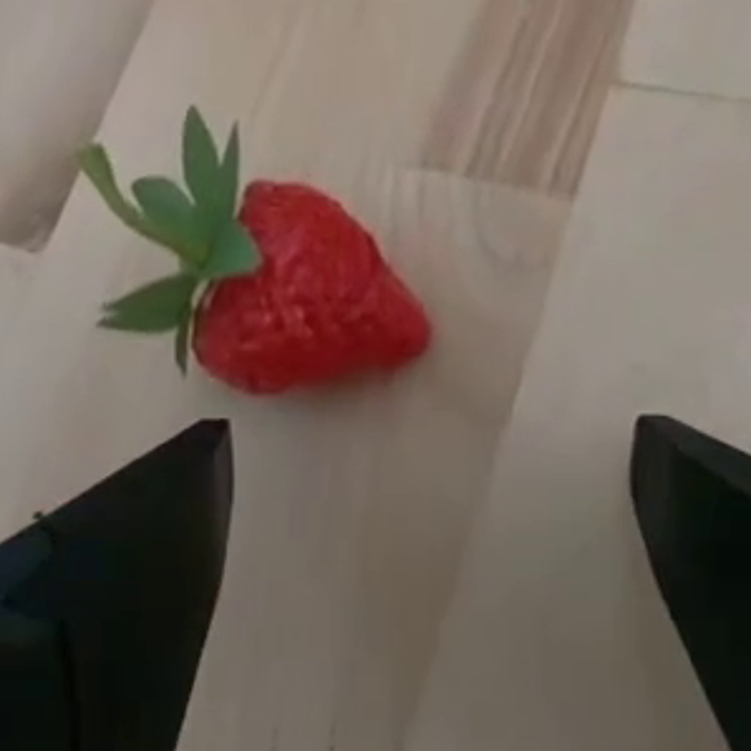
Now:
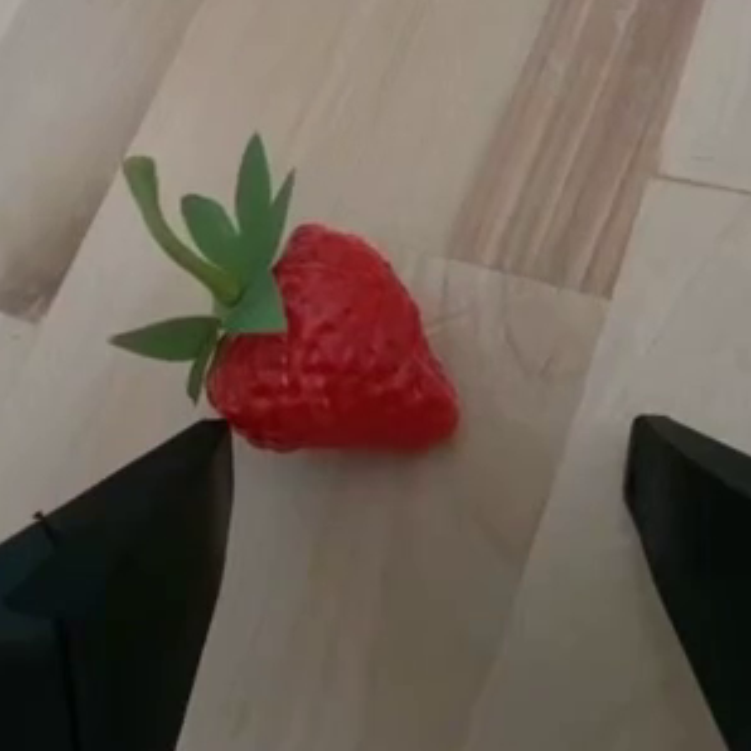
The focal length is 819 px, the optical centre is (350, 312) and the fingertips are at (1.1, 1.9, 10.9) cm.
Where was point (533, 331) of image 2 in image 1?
[503, 229]
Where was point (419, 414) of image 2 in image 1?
[394, 329]
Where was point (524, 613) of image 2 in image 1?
[496, 513]
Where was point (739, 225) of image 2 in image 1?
[692, 124]
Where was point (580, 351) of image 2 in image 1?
[548, 245]
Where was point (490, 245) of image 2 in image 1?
[463, 152]
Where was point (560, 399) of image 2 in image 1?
[530, 288]
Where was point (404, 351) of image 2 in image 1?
[370, 276]
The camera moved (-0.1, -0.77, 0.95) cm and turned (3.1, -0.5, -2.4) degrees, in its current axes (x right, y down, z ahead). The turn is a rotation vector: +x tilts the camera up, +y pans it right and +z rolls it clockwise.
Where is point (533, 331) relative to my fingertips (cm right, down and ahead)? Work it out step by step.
Same point in image 1: (503, 229)
Lens distortion: small
Without the rotation = (503, 229) rotated by (-3.1, 0.5, 2.4) degrees = (512, 280)
Shift in y = 280 - 331 = -51 px
Pixels from centre = 280 - 312 = -32 px
Depth = (focal length * move down - pixels from centre * move ahead) / shift = (819 * (-0.77) - (-32) * 0.95) / (-51) = (-630.63 - (-30.4)) / (-51) = -600.23 / (-51) = 11.8 cm
Right of the camera = (x - centre x) * depth / focal length = (533 - 350) * 11.8 / 819 = 2.6 cm
Down from the camera = (y - centre y) * depth / focal length = (331 - 312) * 11.8 / 819 = 0.3 cm
Offset = (right, down, depth) - fingertips = (2.6, 0.3, 11.8) - (1.1, 1.9, 10.9) = (1.5, -1.6, 0.9) cm
Is that point where the fingertips would close? maybe
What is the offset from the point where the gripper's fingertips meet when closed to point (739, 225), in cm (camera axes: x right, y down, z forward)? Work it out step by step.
Same point in image 1: (692, 124)
Lens distortion: small
Without the rotation = (692, 124) rotated by (-3.1, 0.5, 2.4) degrees = (703, 184)
Shift in y = 184 - 225 = -41 px
Pixels from centre = 184 - 312 = -128 px
Depth = (focal length * move down - pixels from centre * move ahead) / shift = (819 * (-0.77) - (-128) * 0.95) / (-41) = (-630.63 - (-121.6)) / (-41) = -509.03 / (-41) = 12.4 cm
Right of the camera = (x - centre x) * depth / focal length = (739 - 350) * 12.4 / 819 = 5.9 cm
Down from the camera = (y - centre y) * depth / focal length = (225 - 312) * 12.4 / 819 = -1.3 cm
Offset = (right, down, depth) - fingertips = (5.9, -1.3, 12.4) - (1.1, 1.9, 10.9) = (4.8, -3.2, 1.5) cm
Is that point where the fingertips would close? no
